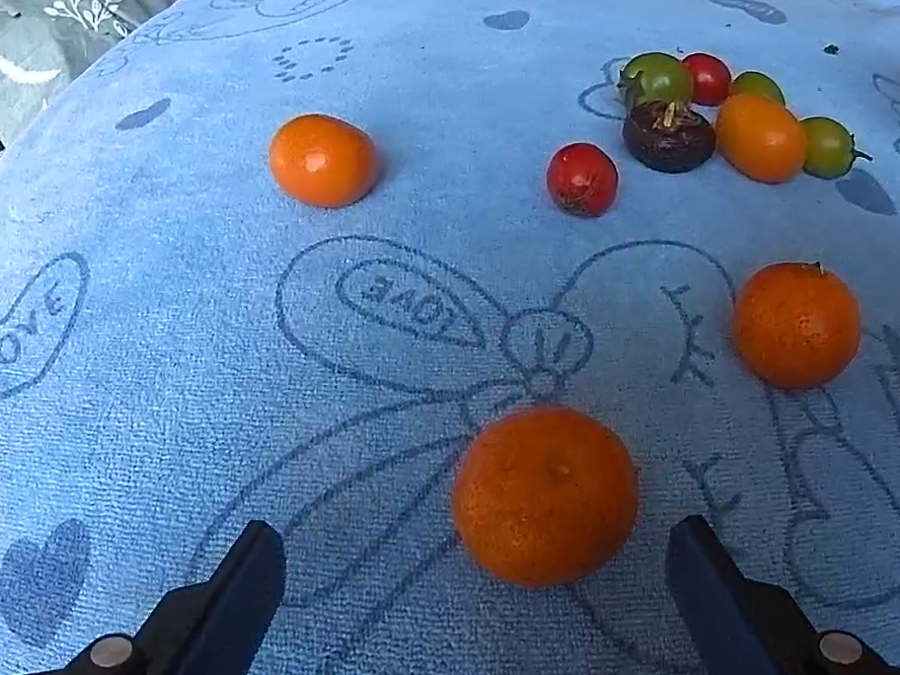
The wider of the mandarin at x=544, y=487 and the red tomato at x=582, y=179 in real life is the mandarin.
toward the red tomato at x=582, y=179, the camera-relative depth direction for the mandarin: farther
Vertical direction in the photo, the mandarin to the red tomato at x=582, y=179: up.
